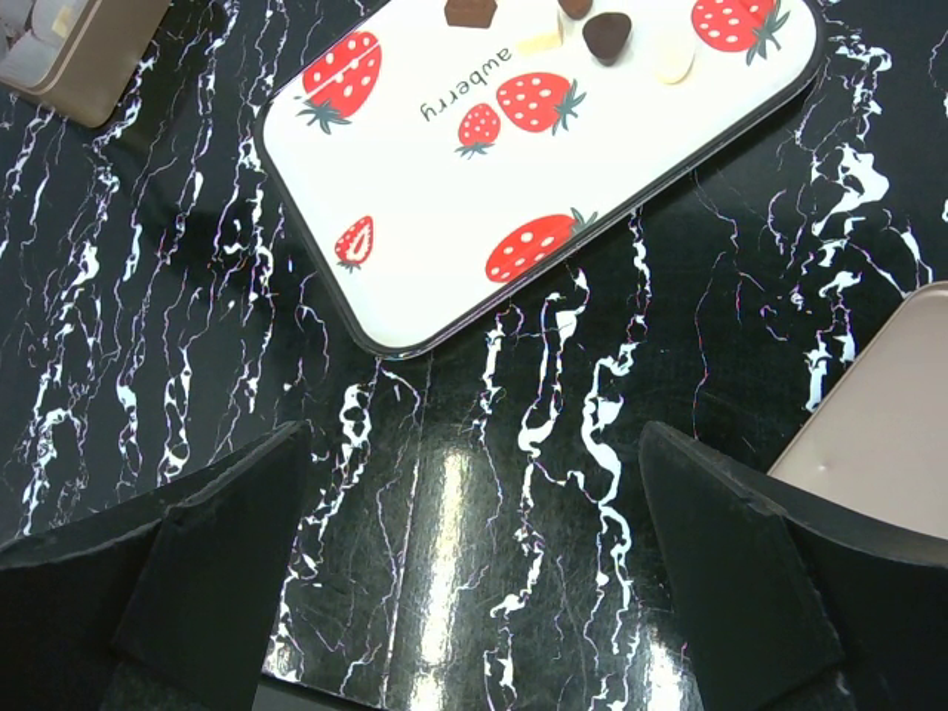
Query: I'm aiming for the tray near (x=425, y=221): left or right from here?
[1] left
[2] right
Result: 1
Query: If we only count the gripper's forward direction, how far is the tray near (x=425, y=221) from the fingertips?
[1] 263 mm
[2] 165 mm
[3] 65 mm
[4] 104 mm
Result: 1
